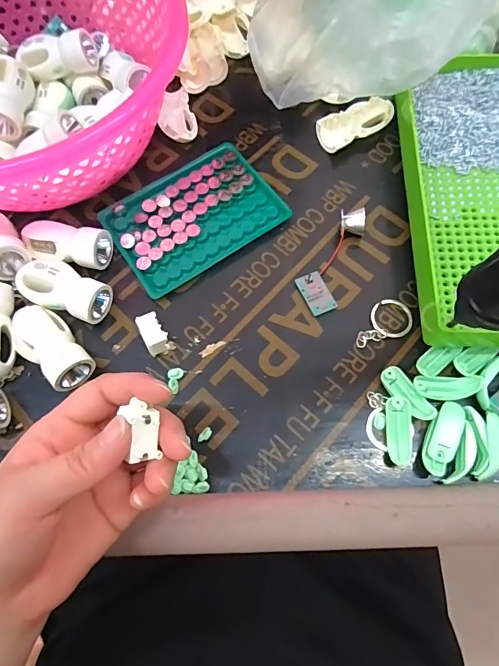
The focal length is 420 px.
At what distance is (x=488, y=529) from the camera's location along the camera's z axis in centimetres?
23.8

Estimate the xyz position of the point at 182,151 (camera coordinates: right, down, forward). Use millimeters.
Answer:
(-59, -160, 366)

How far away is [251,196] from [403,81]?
13.6cm

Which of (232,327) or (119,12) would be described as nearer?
(232,327)

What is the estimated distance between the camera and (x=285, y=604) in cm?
32.9

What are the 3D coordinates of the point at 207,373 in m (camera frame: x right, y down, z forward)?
(-0.030, 0.028, 0.293)

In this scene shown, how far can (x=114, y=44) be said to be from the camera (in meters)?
0.380

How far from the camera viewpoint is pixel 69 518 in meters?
0.206

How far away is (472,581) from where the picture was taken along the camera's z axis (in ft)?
2.965

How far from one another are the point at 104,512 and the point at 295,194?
26.9 centimetres

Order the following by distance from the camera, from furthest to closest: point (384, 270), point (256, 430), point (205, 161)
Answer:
1. point (205, 161)
2. point (384, 270)
3. point (256, 430)

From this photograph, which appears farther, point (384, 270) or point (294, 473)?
point (384, 270)

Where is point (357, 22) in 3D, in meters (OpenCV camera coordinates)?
(0.077, -0.221, 0.296)

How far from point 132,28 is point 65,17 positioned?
6.8 cm

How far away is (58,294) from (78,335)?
0.109ft

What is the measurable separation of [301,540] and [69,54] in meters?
0.403

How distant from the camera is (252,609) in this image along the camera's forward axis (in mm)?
326

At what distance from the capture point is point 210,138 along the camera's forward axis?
37.2 centimetres

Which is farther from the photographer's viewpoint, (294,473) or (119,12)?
(119,12)

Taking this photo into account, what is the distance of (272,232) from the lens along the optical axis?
33.2 cm

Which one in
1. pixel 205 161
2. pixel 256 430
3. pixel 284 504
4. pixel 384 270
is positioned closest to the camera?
pixel 284 504

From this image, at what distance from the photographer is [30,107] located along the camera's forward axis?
13.38 inches

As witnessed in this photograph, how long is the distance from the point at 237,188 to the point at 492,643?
1.036 meters
